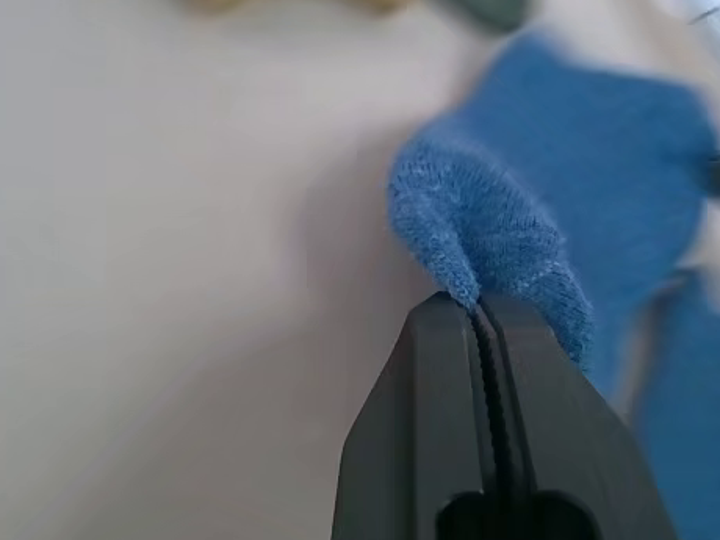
Query: closer one? the spot at pixel (244, 370) / the spot at pixel (509, 523)
Result: the spot at pixel (509, 523)
Query: Is the spot at pixel (446, 459) nearer than 1.2 in to the camera or not?
Result: no
Query: Please report the distance between the lens and the spot at pixel (406, 401). Measure in inches. Roughly is fine.
Result: roughly 3 in
